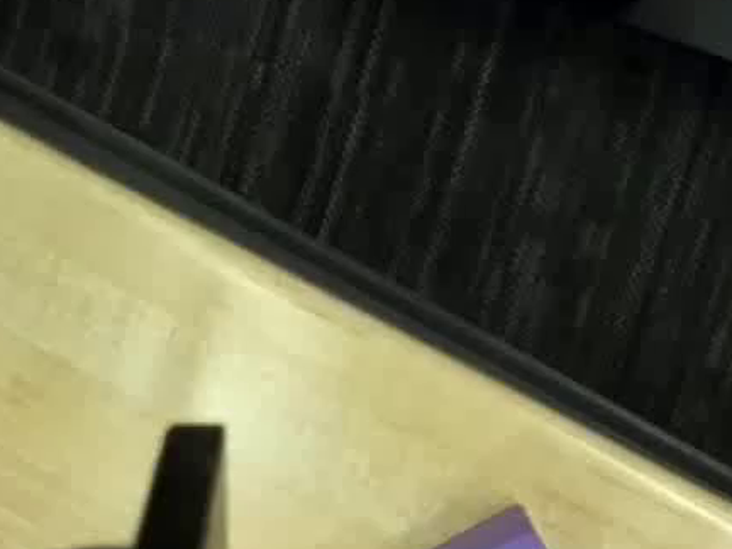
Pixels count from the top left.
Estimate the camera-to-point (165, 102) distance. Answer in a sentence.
In camera coordinates, point (165, 102) has a depth of 1.38 meters.

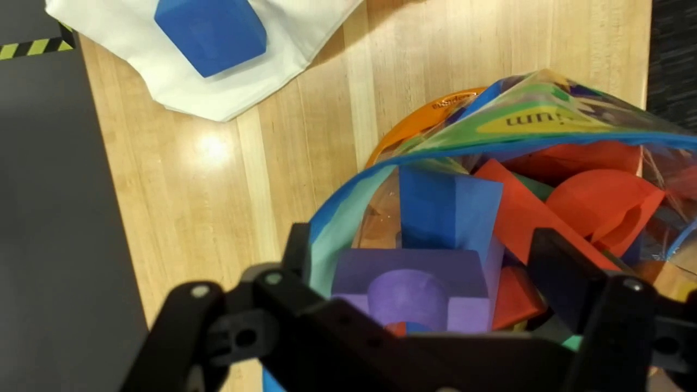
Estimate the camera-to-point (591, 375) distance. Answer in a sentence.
In camera coordinates, point (591, 375) has a depth of 0.07 meters.

